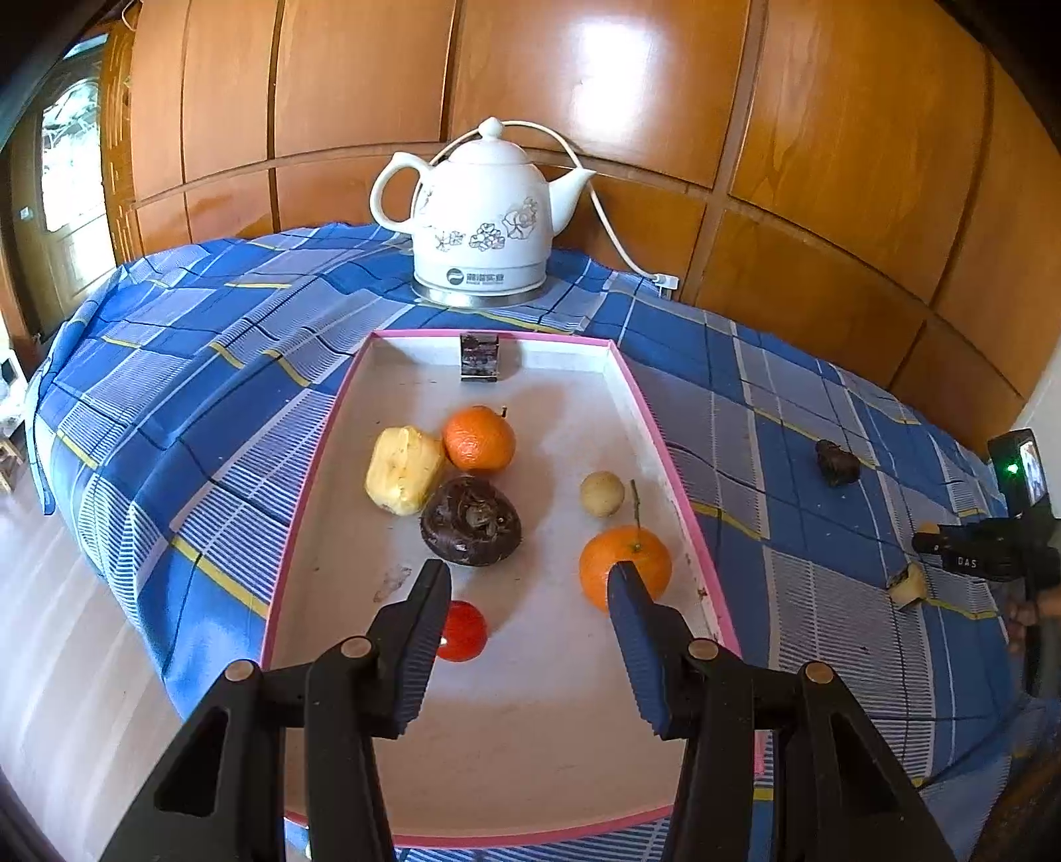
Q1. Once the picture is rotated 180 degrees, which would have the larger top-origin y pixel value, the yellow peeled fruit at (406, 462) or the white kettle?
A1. the white kettle

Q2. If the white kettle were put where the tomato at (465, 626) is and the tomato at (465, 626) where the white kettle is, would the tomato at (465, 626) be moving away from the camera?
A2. yes

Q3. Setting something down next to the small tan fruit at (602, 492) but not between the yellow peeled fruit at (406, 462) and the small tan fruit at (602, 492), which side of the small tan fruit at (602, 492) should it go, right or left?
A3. right

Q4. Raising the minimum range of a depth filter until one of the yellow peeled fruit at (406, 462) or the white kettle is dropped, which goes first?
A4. the yellow peeled fruit

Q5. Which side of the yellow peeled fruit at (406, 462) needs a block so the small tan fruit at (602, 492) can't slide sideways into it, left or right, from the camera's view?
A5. right

